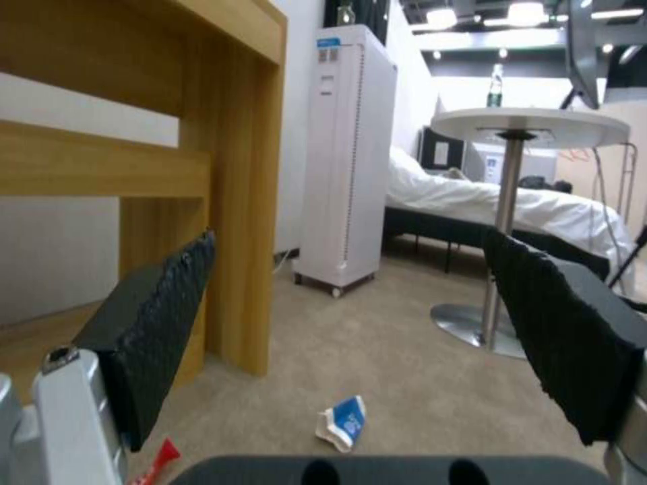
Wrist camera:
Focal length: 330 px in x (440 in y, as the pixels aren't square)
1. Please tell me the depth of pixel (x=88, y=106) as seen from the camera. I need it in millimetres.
Pixel (x=88, y=106) sits about 1056 millimetres away.
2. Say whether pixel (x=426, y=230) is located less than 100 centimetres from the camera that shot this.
no
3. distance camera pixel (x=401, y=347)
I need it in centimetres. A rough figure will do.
It's 126 centimetres away.
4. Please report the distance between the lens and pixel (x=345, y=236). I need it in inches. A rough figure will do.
The depth is 64 inches.
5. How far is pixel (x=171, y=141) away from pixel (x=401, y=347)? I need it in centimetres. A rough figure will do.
Straight line: 112 centimetres.
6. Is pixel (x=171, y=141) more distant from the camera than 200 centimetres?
no
